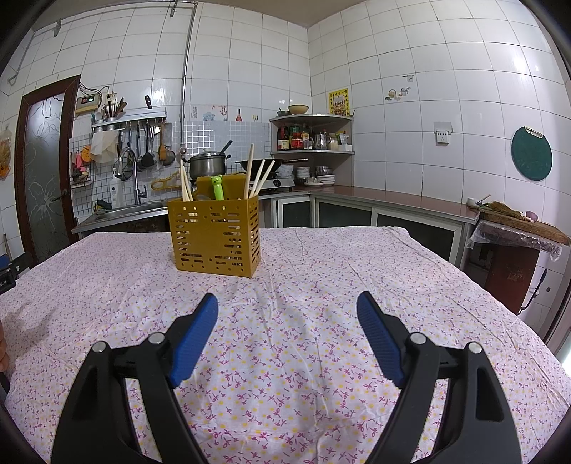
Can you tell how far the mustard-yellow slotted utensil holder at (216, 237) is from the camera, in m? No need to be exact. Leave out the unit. 0.35
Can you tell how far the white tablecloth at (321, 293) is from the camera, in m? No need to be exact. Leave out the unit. 0.31
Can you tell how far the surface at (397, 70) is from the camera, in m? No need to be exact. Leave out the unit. 1.21
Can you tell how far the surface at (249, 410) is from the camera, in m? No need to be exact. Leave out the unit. 0.13
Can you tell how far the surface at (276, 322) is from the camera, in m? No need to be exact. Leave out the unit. 0.25
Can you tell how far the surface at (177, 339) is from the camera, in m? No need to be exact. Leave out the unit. 0.07
